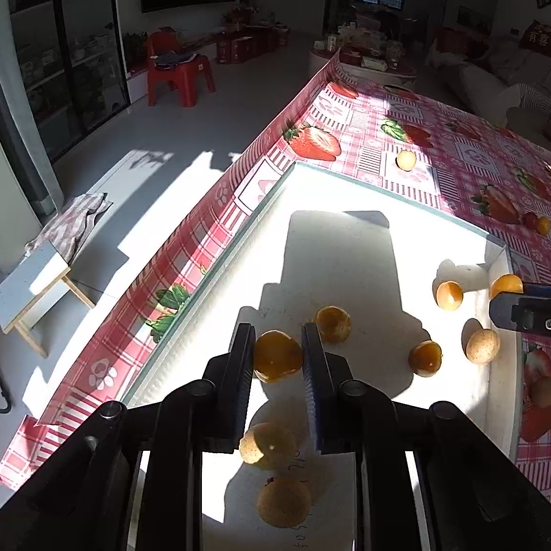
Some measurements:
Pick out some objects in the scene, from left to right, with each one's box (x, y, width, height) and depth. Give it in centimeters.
white shallow tray: [124, 163, 398, 388], 21.4 cm
red plastic chair: [146, 31, 69, 76], 158.6 cm
brown round fruit: [238, 422, 59, 48], 11.5 cm
brown round fruit: [257, 478, 55, 50], 9.7 cm
brown round fruit: [465, 329, 35, 35], 15.5 cm

